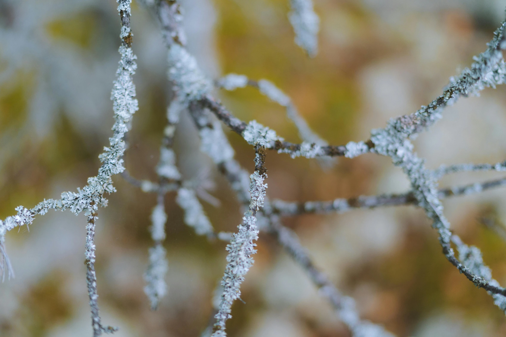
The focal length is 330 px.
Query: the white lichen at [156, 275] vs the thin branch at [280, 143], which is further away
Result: the white lichen
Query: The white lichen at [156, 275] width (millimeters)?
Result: 12mm
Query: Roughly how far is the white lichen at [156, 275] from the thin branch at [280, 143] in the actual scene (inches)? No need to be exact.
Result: 4in
